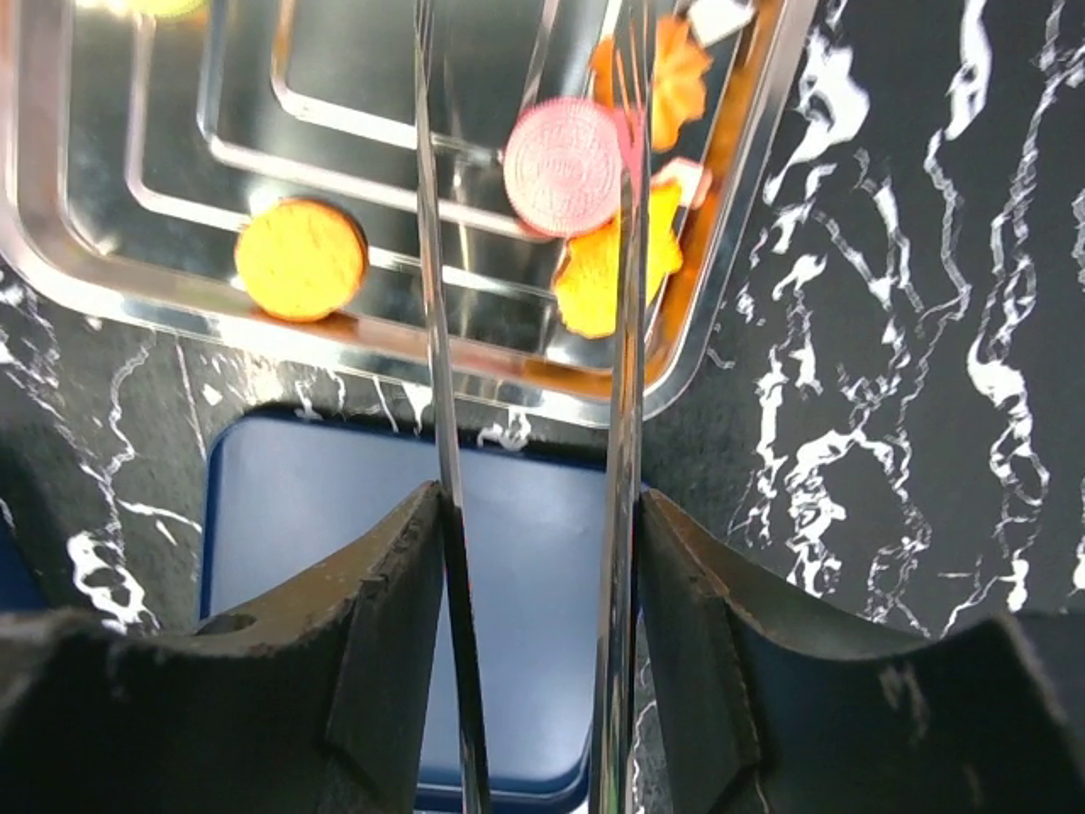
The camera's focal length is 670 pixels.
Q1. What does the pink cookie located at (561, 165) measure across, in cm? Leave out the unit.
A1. 4.1

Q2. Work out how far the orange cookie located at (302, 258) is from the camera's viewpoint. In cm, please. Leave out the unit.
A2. 23.5

